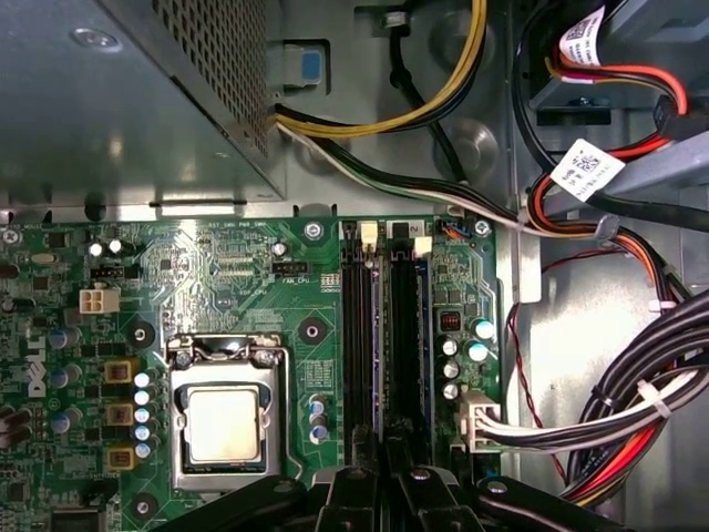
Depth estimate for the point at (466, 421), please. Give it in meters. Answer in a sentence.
Relative to the camera, the point at (466, 421) sits at a depth of 0.169 m.

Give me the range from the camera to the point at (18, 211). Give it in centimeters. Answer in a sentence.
In this image, the depth of the point at (18, 211) is roughly 19.7 cm.

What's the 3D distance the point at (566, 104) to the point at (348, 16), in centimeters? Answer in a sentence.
The point at (348, 16) lies at a distance from the point at (566, 104) of about 10.7 cm.

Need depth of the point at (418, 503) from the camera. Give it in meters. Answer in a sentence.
The estimated depth of the point at (418, 503) from the camera is 0.090 m.

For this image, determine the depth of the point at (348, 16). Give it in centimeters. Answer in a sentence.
In this image, the depth of the point at (348, 16) is roughly 20.3 cm.

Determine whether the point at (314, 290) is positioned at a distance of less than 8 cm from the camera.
No.

